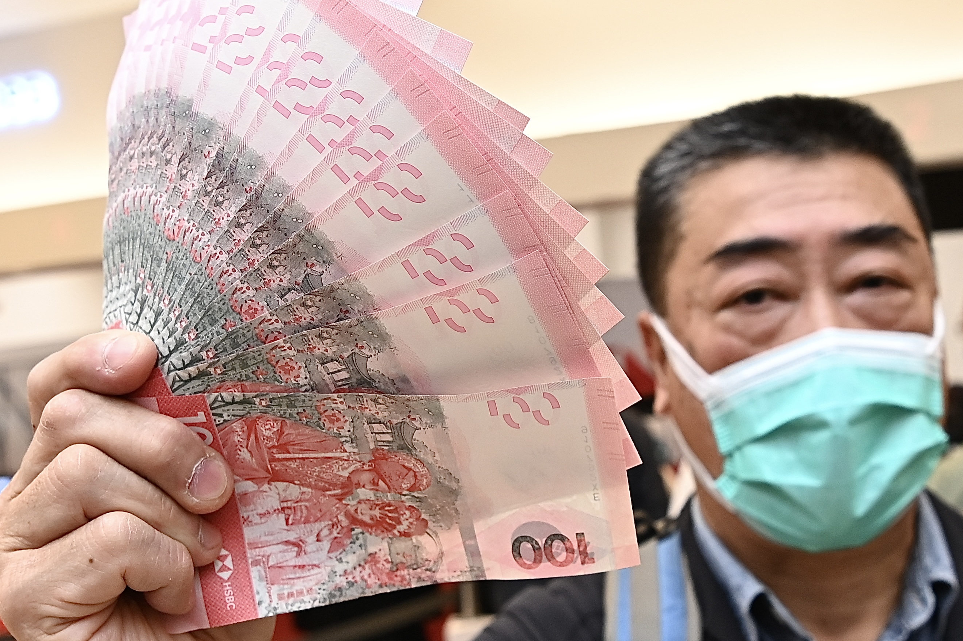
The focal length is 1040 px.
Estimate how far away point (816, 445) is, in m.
0.495
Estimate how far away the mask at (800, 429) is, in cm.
55.0
